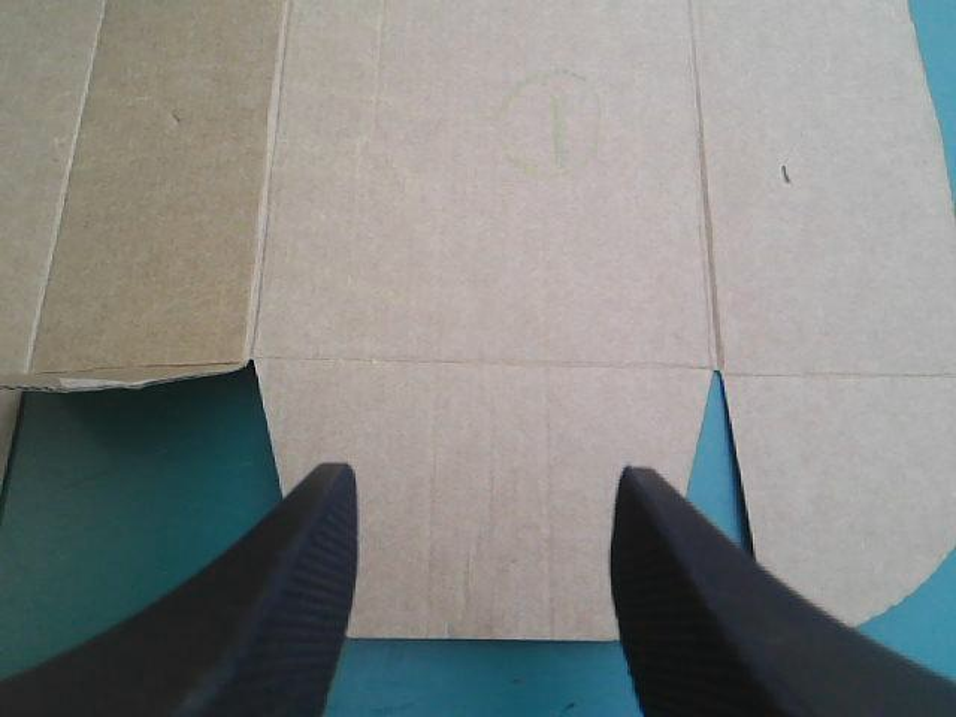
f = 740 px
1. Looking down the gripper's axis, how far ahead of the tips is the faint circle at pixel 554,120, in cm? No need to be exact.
23
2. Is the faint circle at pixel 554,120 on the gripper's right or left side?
right
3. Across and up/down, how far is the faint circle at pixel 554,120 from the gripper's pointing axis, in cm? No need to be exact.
3 right, 4 up
